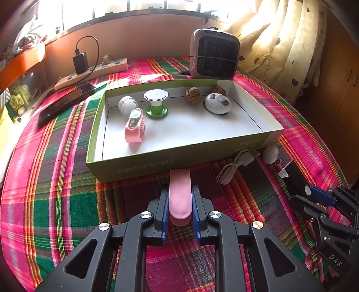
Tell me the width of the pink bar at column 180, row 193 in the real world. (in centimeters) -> 1.7 centimeters
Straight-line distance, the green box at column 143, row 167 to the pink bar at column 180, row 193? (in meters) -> 0.042 meters
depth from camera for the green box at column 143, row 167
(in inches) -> 4.8 inches
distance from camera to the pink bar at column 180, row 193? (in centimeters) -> 10.4 centimeters
